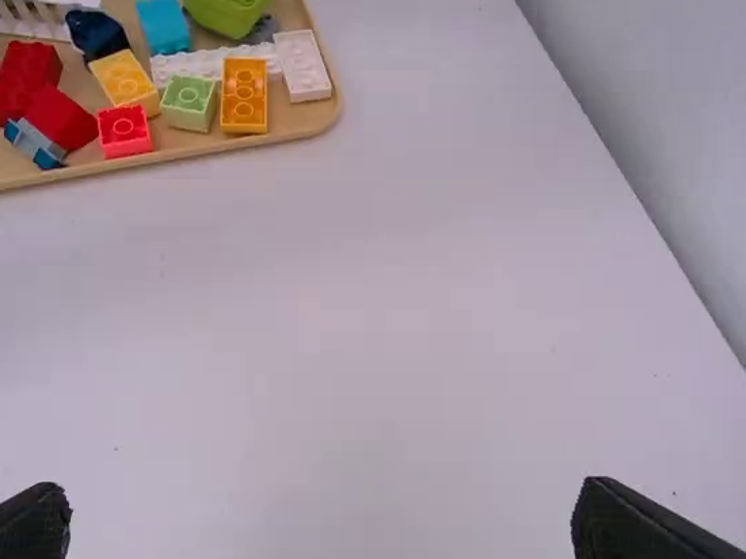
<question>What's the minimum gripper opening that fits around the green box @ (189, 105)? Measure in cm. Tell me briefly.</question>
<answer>Probably around 3.7 centimetres.</answer>
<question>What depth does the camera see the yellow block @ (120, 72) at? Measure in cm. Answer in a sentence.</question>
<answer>I'd estimate 37.6 centimetres.</answer>
